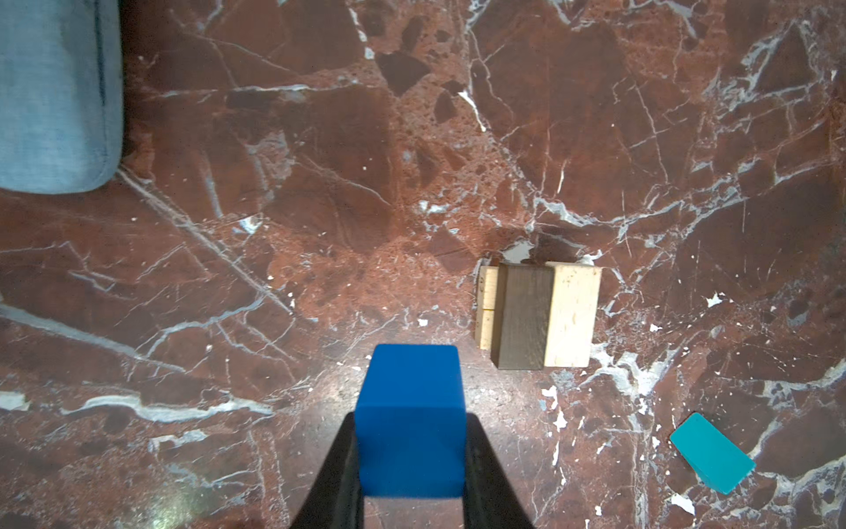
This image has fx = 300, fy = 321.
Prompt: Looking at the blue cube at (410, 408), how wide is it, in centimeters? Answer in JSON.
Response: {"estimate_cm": 3.0}

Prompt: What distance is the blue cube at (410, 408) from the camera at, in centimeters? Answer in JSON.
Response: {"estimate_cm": 7.9}

